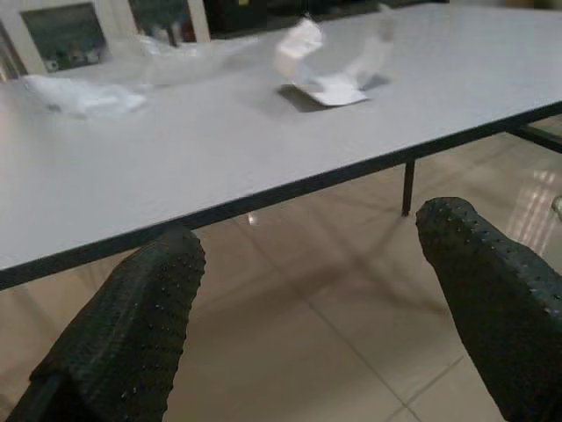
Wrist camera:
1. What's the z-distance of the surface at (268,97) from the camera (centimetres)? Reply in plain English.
The range from the camera to the surface at (268,97) is 45.8 centimetres.
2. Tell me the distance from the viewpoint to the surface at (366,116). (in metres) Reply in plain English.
Seen from the camera, the surface at (366,116) lies at a depth of 0.382 metres.
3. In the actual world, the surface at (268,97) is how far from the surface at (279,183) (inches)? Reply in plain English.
The distance from the surface at (268,97) to the surface at (279,183) is 8.4 inches.
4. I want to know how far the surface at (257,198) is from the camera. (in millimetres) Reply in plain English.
Relative to the camera, the surface at (257,198) sits at a depth of 277 millimetres.
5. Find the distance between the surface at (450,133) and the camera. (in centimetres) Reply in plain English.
Seen from the camera, the surface at (450,133) lies at a depth of 33.1 centimetres.
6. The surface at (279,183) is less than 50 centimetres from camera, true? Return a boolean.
True
